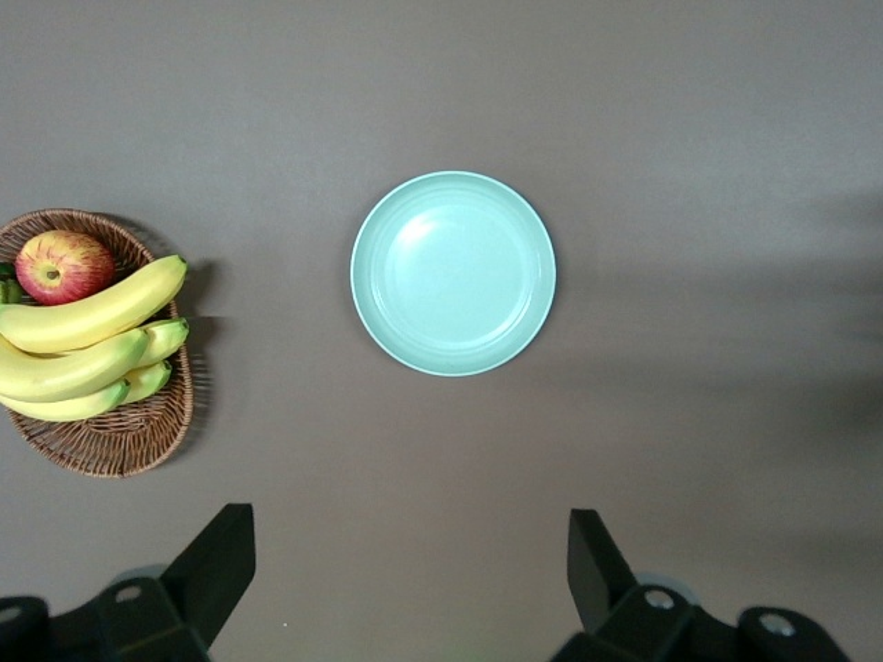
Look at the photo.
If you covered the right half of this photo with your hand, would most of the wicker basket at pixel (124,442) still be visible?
Yes
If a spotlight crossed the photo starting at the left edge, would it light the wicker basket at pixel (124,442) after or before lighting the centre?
Before
